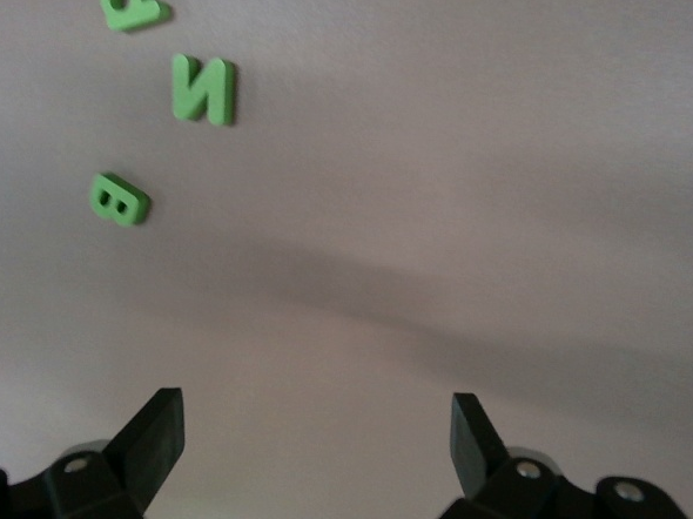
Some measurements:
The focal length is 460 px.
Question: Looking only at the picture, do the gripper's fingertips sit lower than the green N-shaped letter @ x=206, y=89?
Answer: Yes.

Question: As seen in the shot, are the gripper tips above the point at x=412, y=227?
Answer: No.

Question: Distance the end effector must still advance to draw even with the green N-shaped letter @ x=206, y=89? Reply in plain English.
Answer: Depth-wise, along the approach, the green N-shaped letter @ x=206, y=89 lies in front of the fingers by 0.07 m.

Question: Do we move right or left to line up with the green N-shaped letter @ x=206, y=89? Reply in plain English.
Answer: With the gripper as reference, the green N-shaped letter @ x=206, y=89 sits to the left.

